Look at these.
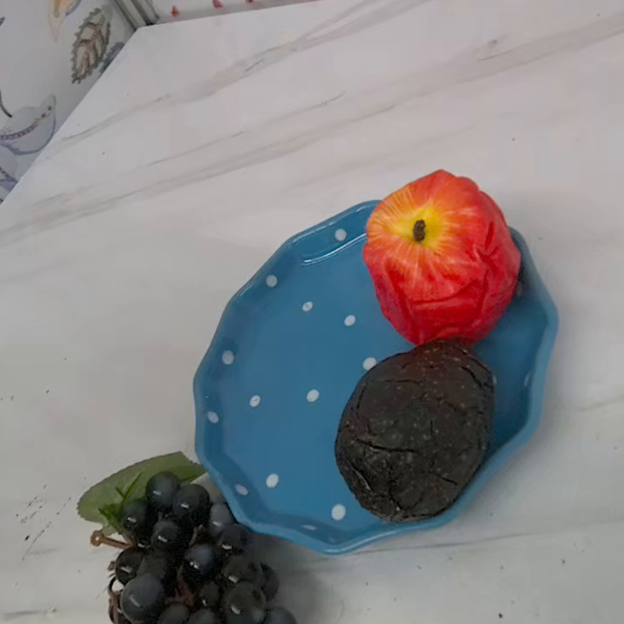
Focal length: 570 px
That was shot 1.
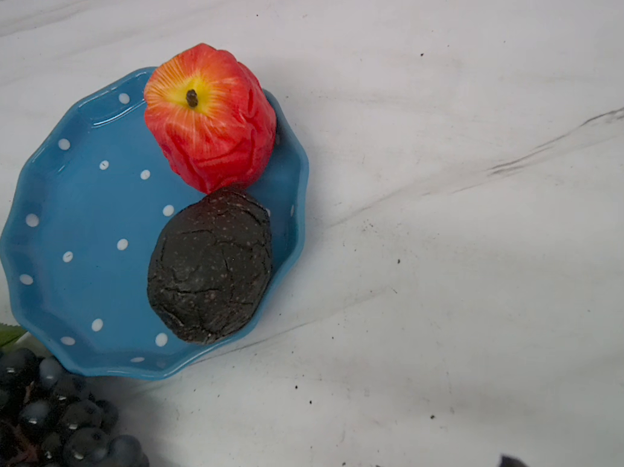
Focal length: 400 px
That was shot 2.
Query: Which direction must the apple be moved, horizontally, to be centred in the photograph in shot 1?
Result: left
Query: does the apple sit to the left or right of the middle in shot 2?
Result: left
